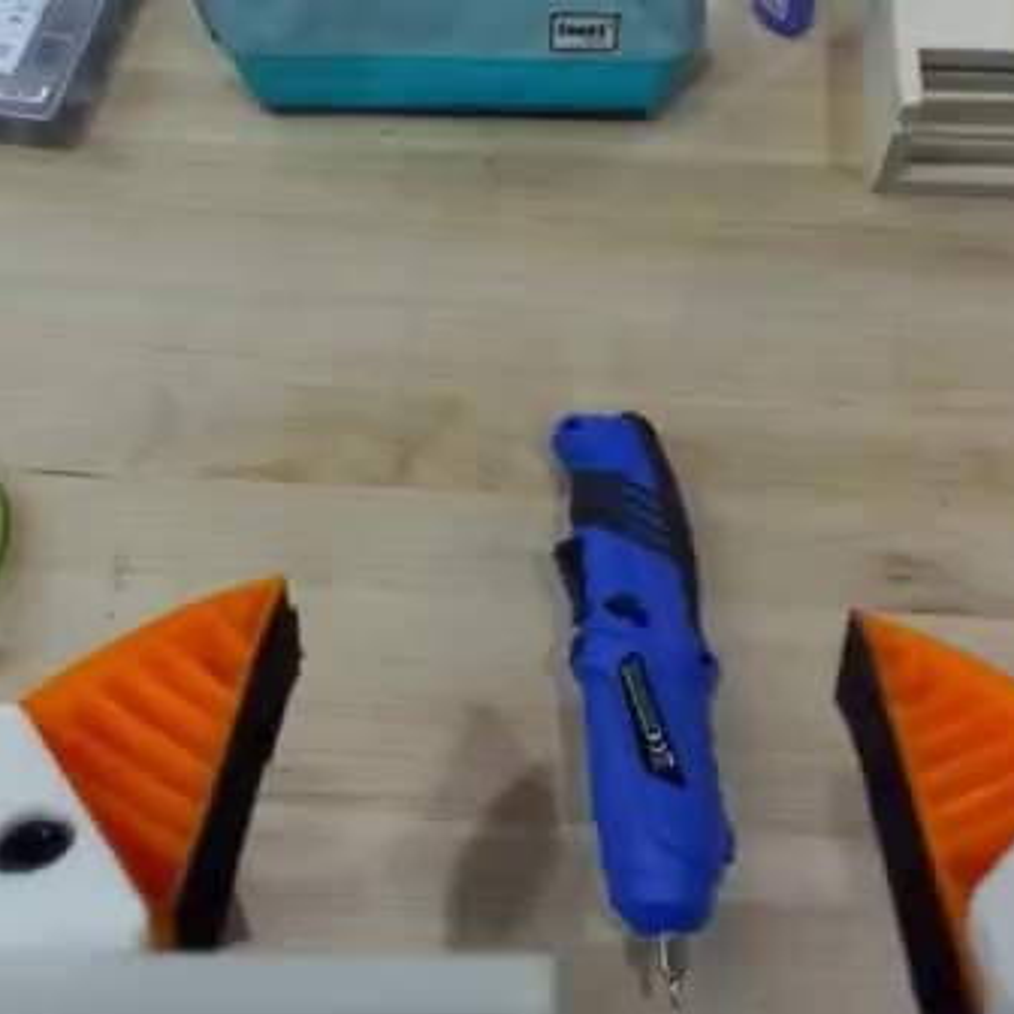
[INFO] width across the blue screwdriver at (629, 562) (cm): 5
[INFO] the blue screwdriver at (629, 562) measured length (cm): 21
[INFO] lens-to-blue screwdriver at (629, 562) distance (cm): 43
